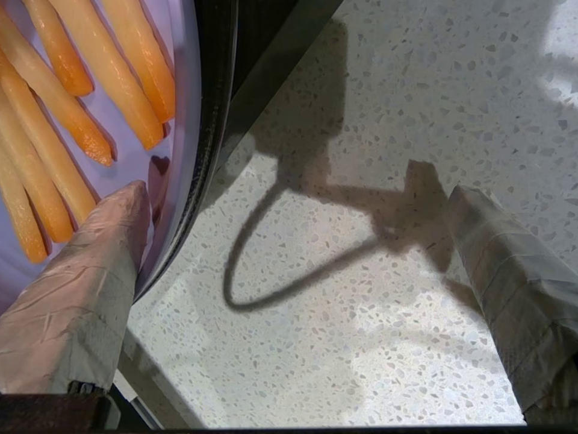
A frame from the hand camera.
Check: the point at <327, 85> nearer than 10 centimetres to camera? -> No
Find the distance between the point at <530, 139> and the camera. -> 15.3 centimetres
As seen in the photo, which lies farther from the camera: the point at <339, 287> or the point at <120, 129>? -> The point at <339, 287>
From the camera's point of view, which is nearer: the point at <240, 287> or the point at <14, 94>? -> The point at <14, 94>
